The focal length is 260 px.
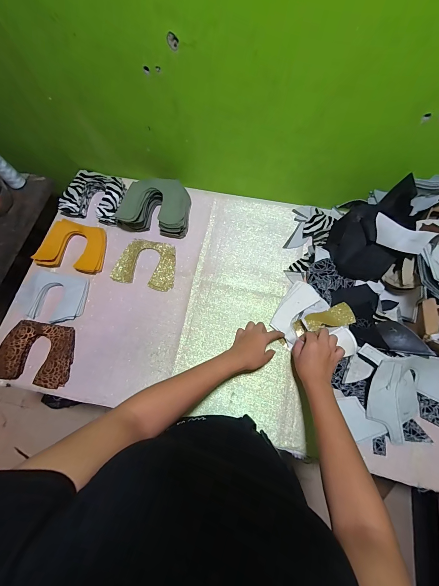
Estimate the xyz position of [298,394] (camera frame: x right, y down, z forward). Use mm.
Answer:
(171, 217, 549)

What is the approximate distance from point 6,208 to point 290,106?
801 millimetres

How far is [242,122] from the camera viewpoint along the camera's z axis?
54.0 cm

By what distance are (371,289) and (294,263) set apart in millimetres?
182

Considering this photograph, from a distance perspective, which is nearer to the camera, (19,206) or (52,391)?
(52,391)

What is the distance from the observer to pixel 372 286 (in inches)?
23.26

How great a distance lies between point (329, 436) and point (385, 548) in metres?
0.13

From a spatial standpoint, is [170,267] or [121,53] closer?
[121,53]

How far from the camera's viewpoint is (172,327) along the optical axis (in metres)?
0.61

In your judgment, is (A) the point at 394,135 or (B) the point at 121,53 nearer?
(B) the point at 121,53

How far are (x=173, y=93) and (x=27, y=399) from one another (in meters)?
1.53

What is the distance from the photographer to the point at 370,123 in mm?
510

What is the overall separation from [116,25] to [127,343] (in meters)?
0.60

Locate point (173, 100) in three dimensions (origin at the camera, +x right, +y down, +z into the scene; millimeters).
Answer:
(-97, -401, 532)

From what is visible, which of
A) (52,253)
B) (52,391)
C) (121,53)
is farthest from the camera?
(52,253)

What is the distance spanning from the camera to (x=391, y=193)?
575mm

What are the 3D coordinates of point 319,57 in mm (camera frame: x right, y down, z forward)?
(164, -388, 422)

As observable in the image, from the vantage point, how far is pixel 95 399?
55.9cm

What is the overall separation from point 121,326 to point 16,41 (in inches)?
24.36

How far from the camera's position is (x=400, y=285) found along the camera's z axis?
1.761 feet

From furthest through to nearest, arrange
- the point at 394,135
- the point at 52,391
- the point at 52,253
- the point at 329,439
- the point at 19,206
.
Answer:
the point at 19,206 → the point at 52,253 → the point at 52,391 → the point at 394,135 → the point at 329,439

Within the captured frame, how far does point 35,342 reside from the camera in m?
0.60

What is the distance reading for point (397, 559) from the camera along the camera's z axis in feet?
0.89
